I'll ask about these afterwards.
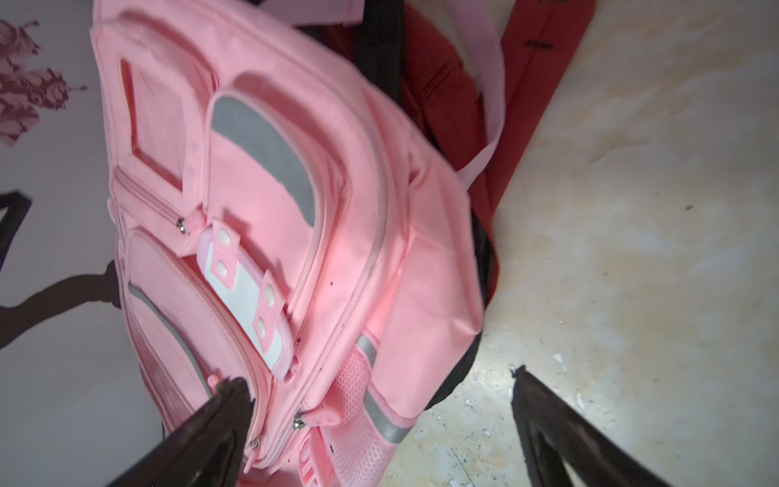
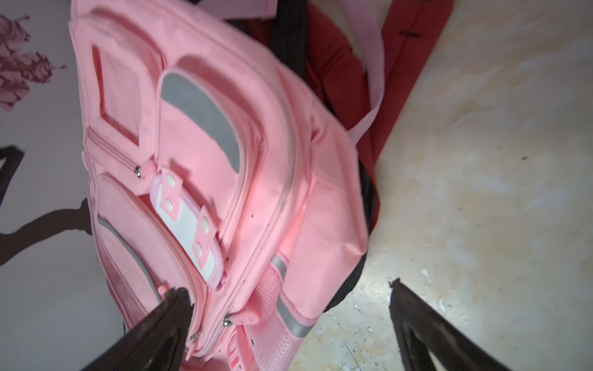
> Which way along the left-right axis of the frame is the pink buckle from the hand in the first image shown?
left
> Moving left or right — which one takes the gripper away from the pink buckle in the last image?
right
